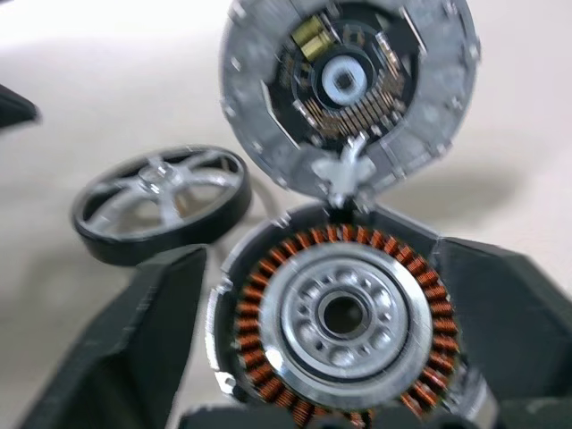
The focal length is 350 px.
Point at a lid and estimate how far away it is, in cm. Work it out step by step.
Position in the image: (346, 94)
Edge pixels: (222, 102), (468, 102)
Span in pixels = 468 − 222 = 246 px
Real span ≈ 8.9 cm
Distance = focal length × real span / span in pixels = 350 × 8.9 / 246 = 12.7 cm
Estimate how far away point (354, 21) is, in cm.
11.9
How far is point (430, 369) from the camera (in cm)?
11.1
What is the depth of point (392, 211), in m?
0.141
